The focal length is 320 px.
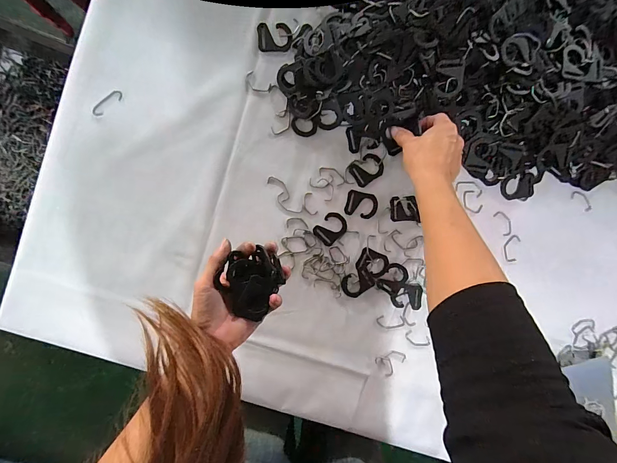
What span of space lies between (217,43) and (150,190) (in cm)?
20.7

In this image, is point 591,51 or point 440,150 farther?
point 591,51

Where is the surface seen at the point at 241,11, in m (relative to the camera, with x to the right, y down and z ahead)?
(-0.084, -0.280, 0.403)

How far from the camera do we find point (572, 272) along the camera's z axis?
0.476m

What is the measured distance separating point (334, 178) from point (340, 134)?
0.193 feet

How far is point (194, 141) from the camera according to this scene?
414 millimetres

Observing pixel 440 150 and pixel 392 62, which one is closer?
pixel 440 150

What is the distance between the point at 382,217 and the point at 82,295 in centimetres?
41.8

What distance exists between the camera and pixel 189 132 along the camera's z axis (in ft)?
1.355

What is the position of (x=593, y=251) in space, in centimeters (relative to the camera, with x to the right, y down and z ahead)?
(42.4, 2.9, 47.3)

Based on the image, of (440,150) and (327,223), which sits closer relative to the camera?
(440,150)

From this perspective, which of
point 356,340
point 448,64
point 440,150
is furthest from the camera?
point 356,340

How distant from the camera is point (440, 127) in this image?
367 millimetres

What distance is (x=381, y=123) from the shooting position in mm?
421

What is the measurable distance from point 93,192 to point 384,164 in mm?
386

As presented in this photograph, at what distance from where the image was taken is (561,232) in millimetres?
467

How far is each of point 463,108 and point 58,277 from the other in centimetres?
58.1

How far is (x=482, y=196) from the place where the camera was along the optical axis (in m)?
0.449

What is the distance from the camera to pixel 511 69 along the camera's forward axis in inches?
15.82

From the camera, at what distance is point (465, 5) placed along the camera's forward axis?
1.241 feet

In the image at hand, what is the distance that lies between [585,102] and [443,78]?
19.6cm

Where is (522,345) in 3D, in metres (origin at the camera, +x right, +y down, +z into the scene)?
(0.156, 0.083, 0.231)

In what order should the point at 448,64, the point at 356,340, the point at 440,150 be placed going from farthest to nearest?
the point at 356,340 > the point at 448,64 > the point at 440,150
